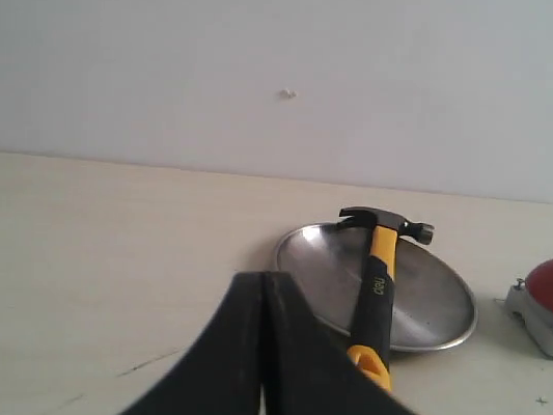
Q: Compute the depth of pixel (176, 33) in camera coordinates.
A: Estimated at 61.2 cm.
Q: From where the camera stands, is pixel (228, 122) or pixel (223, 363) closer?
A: Pixel (223, 363) is closer.
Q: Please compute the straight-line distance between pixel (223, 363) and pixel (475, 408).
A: ~38.6 cm
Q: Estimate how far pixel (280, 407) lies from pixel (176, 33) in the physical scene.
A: Roughly 60.3 cm in a straight line.
